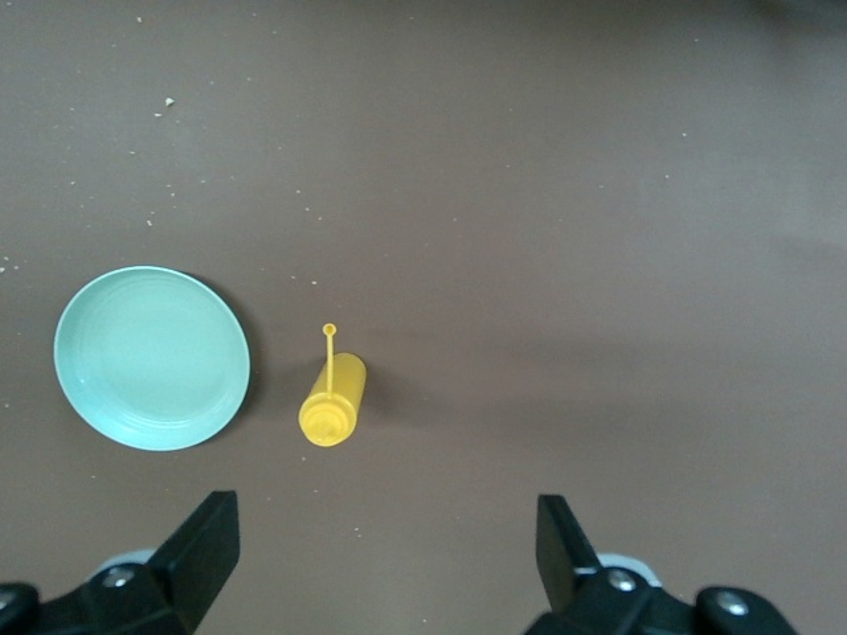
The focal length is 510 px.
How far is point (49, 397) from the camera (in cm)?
55.5
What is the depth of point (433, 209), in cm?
54.2
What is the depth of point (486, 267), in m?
0.556
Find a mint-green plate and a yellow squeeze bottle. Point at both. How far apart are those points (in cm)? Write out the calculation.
Mint-green plate: at (151, 356), depth ≈ 54.9 cm
Yellow squeeze bottle: at (331, 406), depth ≈ 41.9 cm
Gap across the image ≈ 22.1 cm
Depth gap = 54.9 − 41.9 = 13.0 cm
Total distance = √(gap across the image² + depth gap²) = √(22.1² + 13.0²) = 25.6 cm
